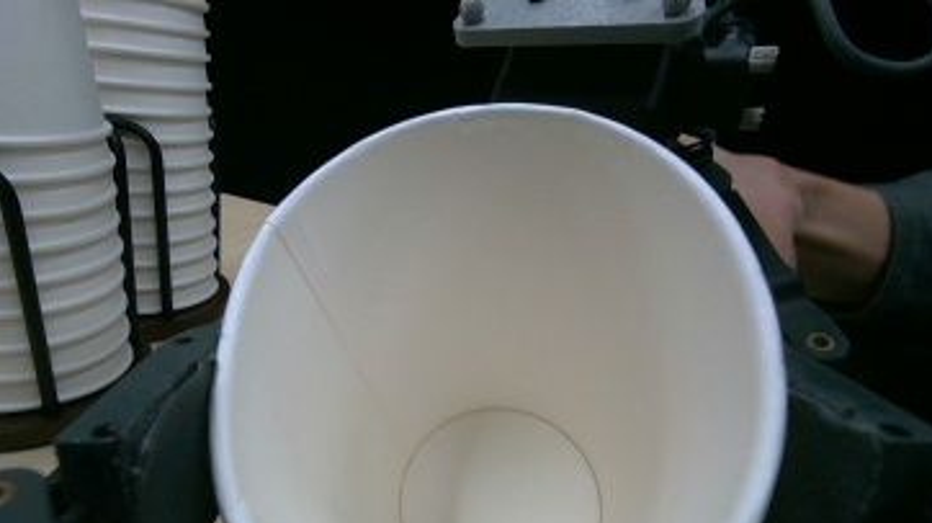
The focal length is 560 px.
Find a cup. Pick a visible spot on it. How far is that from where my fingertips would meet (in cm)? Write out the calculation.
Where the fingertips would meet: at (467, 346), depth ≈ 11.4 cm
Cup: at (493, 320), depth ≈ 11.5 cm
Forward = object depth − fingertip depth = 11.5 − 11.4 = 0.1 cm
Right of the fingertips ≈ 0.5 cm
Down from the fingertips ≈ -0.5 cm
Straight-line distance = √(forward² + right² + down²) = √(0.1² + 0.5² + (-0.5)²) = 0.7 cm
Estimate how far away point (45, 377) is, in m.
0.242
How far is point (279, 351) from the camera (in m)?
0.090
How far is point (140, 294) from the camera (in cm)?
33.4
